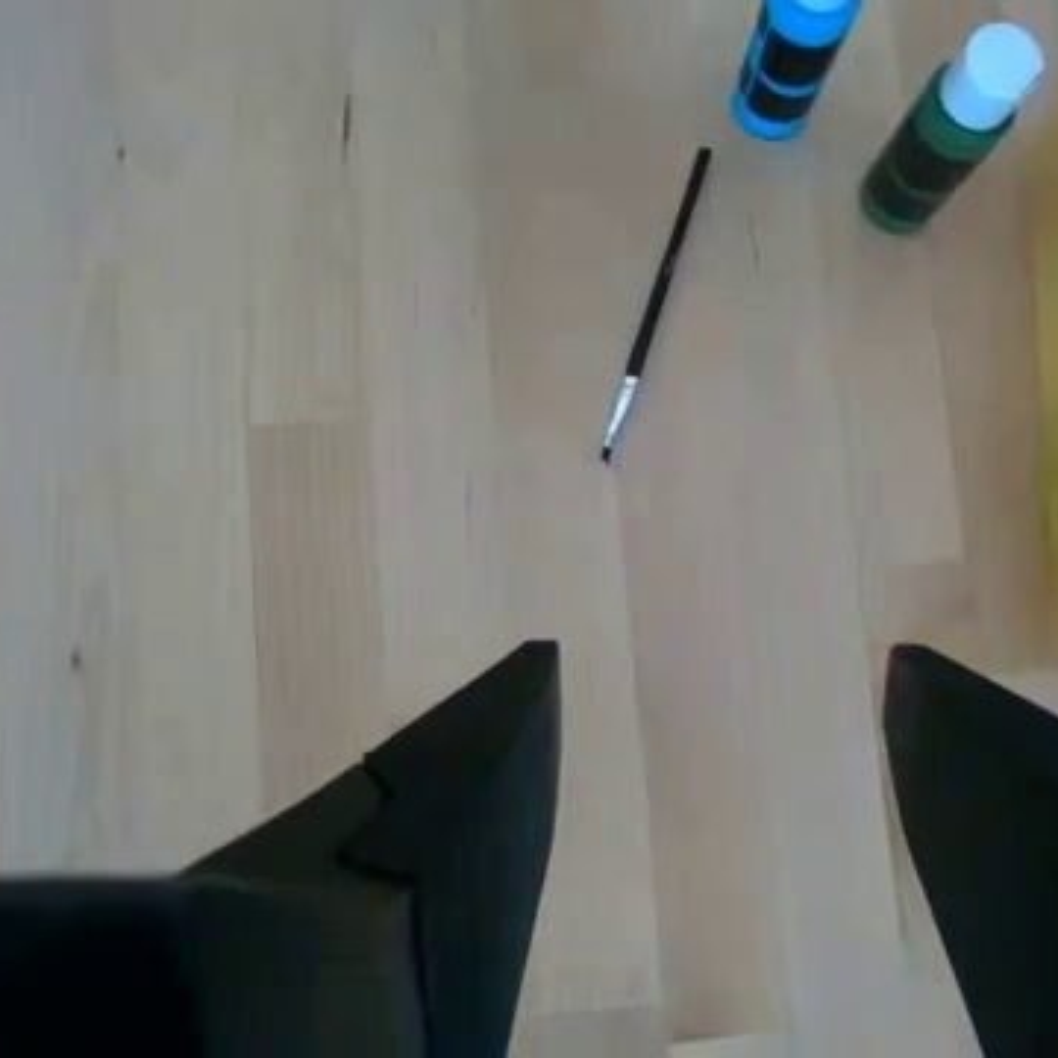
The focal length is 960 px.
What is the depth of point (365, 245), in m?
0.382
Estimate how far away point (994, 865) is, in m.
0.080
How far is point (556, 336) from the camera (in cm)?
38.5
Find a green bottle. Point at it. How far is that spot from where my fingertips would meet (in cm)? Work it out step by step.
Where the fingertips would meet: at (737, 687), depth ≈ 10.9 cm
Green bottle: at (959, 119), depth ≈ 32.7 cm
Forward = object depth − fingertip depth = 32.7 − 10.9 = 21.8 cm
Right of the fingertips ≈ 9.8 cm
Down from the fingertips ≈ -15.8 cm
Total distance = √(forward² + right² + down²) = √(21.8² + 9.8² + (-15.8)²) = 28.7 cm
